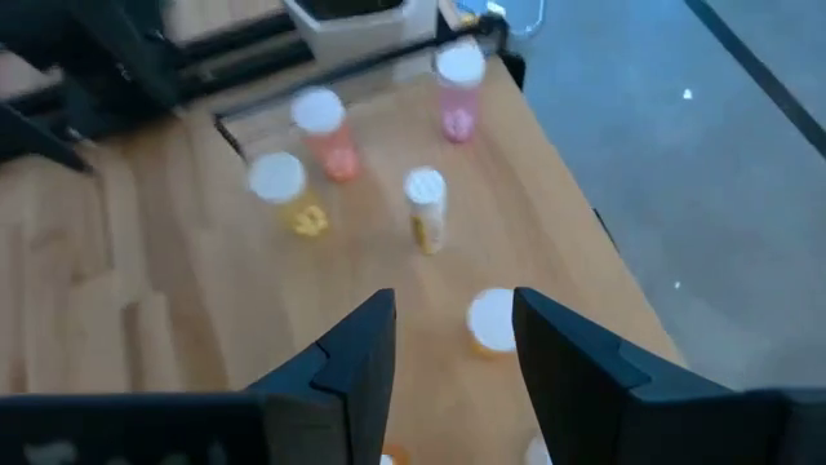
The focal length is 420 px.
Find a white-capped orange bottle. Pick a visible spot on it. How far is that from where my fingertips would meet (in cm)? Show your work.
Where the fingertips would meet: at (462, 303), depth: about 10.9 cm
White-capped orange bottle: at (491, 320), depth: about 17.8 cm
Ahead = object depth - fingertip depth = 17.8 - 10.9 = 6.9 cm
Right of the fingertips: about 1.9 cm
Down from the fingertips: about 1.9 cm
Straight-line distance = sqrt(ahead^2 + right^2 + down^2) = sqrt(6.9^2 + 1.9^2 + 1.9^2) = 7.4 cm
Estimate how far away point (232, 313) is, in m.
0.397
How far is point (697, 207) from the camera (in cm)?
133.7
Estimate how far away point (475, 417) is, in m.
0.221
